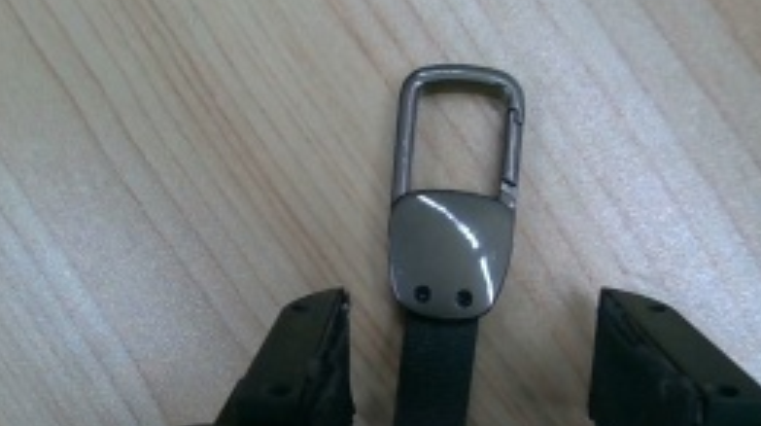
**Where along the depth axis is the grey metal carabiner clip, counting from the camera? Tell me briefly.**
Somewhere near 0.103 m.

**How wide does the grey metal carabiner clip measure? Tell me briefly.**
Looks like 0.021 m.

**Please, the length of the grey metal carabiner clip? Tell me briefly.**
About 0.042 m, I think.

